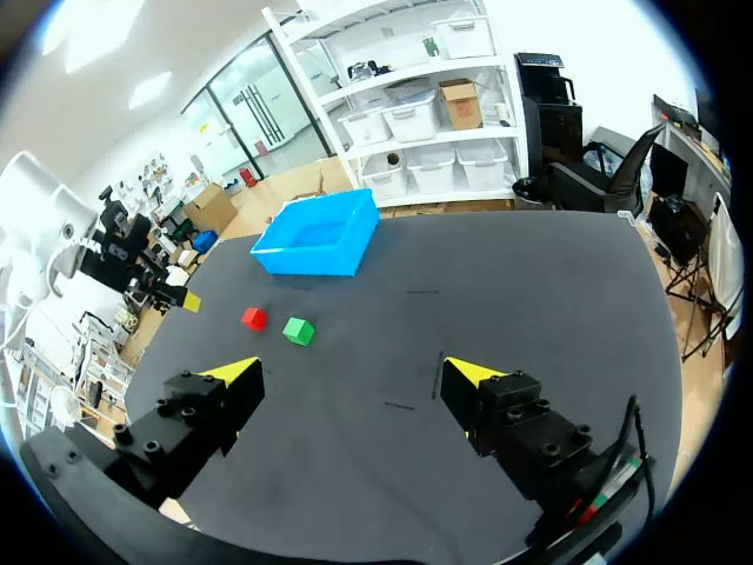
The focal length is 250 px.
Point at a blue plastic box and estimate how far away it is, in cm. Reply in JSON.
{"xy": [320, 236], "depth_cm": 54.3}
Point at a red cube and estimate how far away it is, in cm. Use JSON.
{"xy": [254, 318], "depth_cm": 40.4}
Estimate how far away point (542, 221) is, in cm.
32.9
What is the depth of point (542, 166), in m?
1.09
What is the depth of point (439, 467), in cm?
18.2
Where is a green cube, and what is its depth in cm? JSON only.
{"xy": [299, 330], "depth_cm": 34.2}
